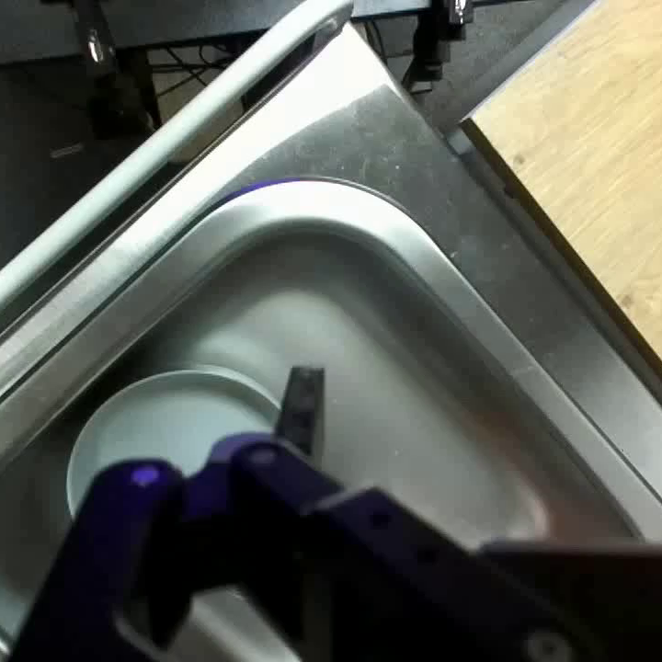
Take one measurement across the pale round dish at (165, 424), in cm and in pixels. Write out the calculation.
Actual size: about 15.8 cm
Opposite edges: (69, 460), (265, 390)
Apparent size = sqrt((265 - 69)^2 + (460 - 390)^2) = 208 px
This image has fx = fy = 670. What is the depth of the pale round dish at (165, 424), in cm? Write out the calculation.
Distance from the camera = focal length * actual size / apparent size = 670 * 15.8 / 208 = 50.9 cm
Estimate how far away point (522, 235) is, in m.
0.49
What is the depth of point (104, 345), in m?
0.43
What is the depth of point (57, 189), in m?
1.19
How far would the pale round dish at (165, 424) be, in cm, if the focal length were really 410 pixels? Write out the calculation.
Distance from the camera = focal length * actual size / apparent size = 410 * 15.8 / 208 = 31.1 cm
